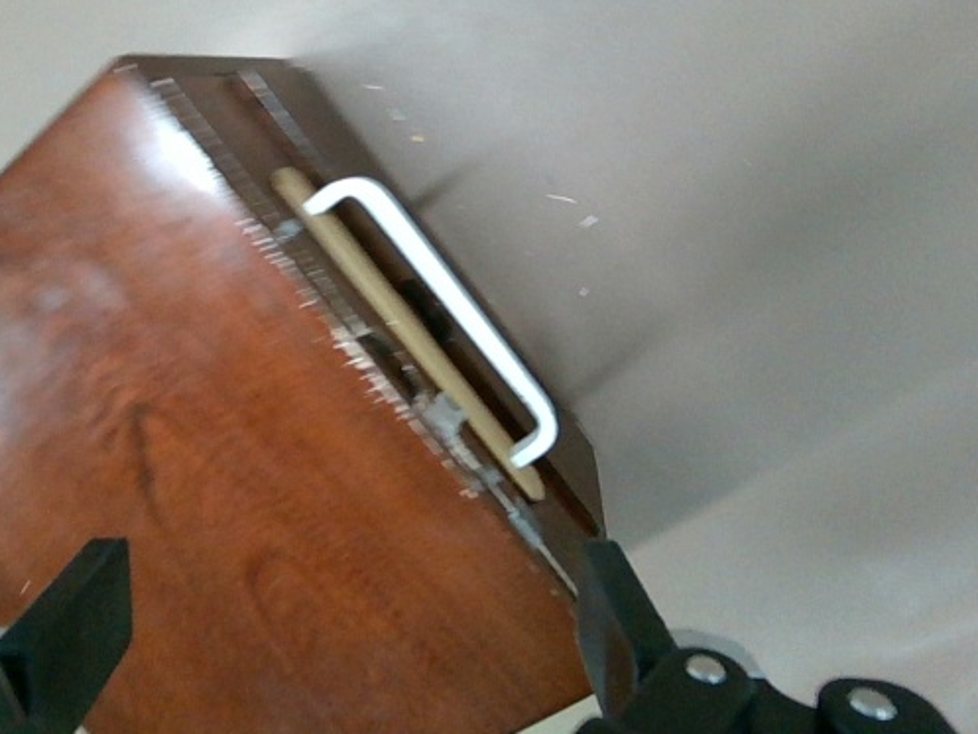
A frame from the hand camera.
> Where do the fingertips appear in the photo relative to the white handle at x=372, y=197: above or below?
Below.
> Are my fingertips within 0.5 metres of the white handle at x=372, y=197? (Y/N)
Y.
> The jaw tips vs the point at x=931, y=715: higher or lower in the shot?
Higher.
